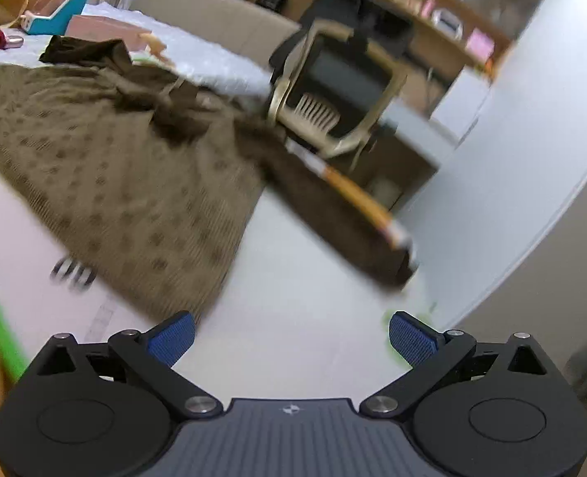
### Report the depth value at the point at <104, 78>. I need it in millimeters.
365 millimeters.

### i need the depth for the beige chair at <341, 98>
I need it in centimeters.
120.0 centimeters.

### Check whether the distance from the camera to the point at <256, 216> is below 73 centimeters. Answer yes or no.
Yes.

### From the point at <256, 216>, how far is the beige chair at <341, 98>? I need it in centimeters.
103.9 centimeters.

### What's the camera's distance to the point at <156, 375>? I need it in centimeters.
6.3 centimeters.

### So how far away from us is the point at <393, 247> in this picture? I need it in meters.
0.411 meters.

